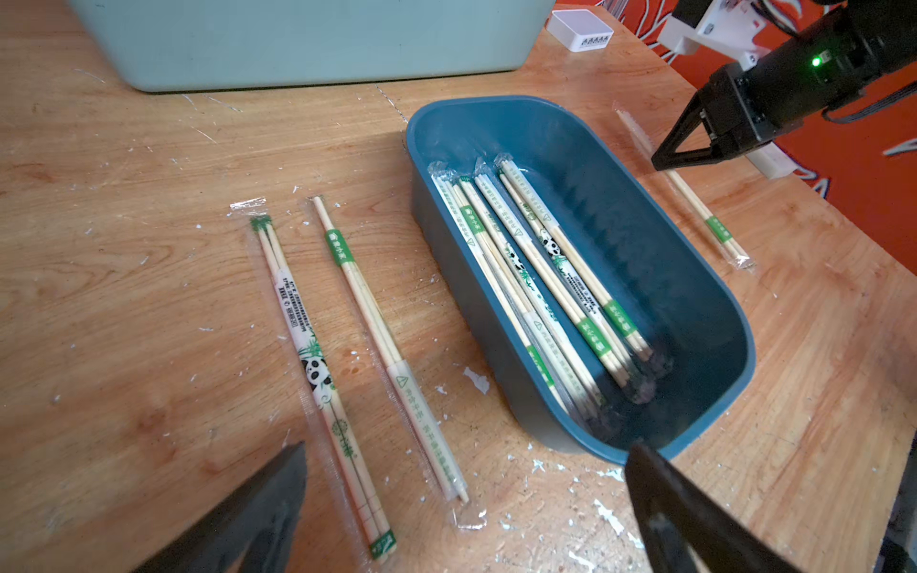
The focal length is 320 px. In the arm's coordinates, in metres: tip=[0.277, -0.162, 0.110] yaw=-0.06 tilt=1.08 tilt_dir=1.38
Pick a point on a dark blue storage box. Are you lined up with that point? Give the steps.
Dark blue storage box: pixel (645, 238)
Spot straight below the gripper: (419, 481)
Offset right in the image: about 0.158 m
Offset up in the image: about 0.153 m
Image right, in the arm's axes = (cos(yaw), sin(yaw)) = (cos(-0.06), sin(-0.06)) = (0.998, -0.060)
Image up, in the arm's axes = (-sin(yaw), cos(yaw)) = (0.060, 0.998)
Move = offset right * image right + offset up * image up = 0.158 * (0.998, -0.060) + 0.153 * (0.060, 0.998) = (0.167, 0.143) m
Target = tip + move = (0.277, -0.162) + (0.167, 0.143) = (0.444, -0.019) m
Distance to move = sqrt(0.167^2 + 0.143^2) = 0.220 m
Lined up (within 0.02 m)? 0.220 >= 0.02, so no
